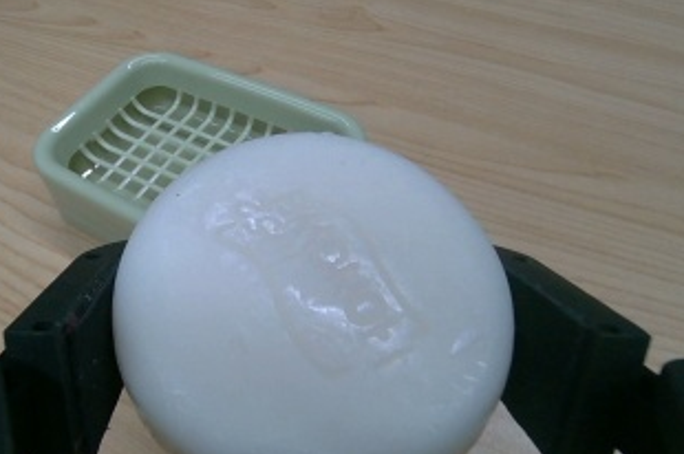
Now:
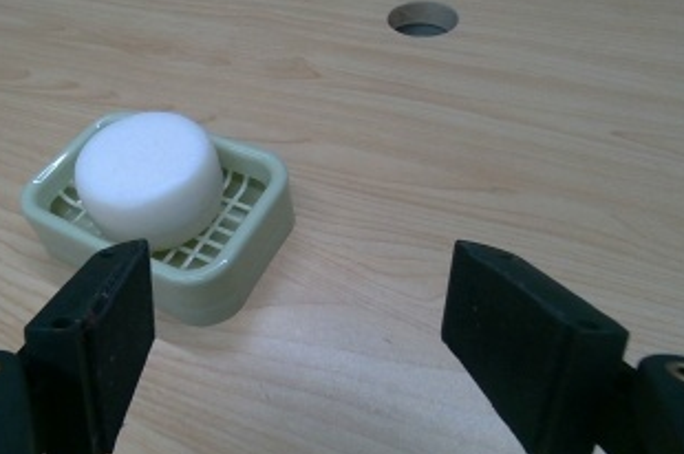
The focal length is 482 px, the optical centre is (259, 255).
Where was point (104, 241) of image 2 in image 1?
[136, 208]
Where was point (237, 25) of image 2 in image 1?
out of view
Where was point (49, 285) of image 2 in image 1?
[64, 257]
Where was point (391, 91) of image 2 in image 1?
[468, 51]
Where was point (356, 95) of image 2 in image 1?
[427, 54]
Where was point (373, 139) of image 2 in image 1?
[451, 107]
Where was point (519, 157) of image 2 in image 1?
[626, 138]
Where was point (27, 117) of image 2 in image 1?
[36, 56]
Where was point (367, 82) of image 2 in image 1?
[439, 39]
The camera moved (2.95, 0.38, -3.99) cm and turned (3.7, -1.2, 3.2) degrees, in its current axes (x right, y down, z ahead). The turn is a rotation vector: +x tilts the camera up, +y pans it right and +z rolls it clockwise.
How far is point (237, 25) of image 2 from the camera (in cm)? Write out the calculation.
Match in image 1: out of view, so can't triangulate
Depth by eye ≈ 37.0 cm
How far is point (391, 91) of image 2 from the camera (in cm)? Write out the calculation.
Match in image 1: (468, 51)
Lens distortion: small
Corrected for the turn = (468, 51) rotated by (-3.7, 1.2, -3.2) degrees = (464, 74)
Disparity in x = 464 − 391 = 73 px
Pixels from centre = 464 − 259 = 205 px
Depth = (focal length × move right − pixels from centre × move ahead) / disparity = (482 × 2.95 − 205 × (-3.99)) / 73 = (1421.9 − (-817.95)) / 73 = 2239.85 / 73 = 30.7 cm
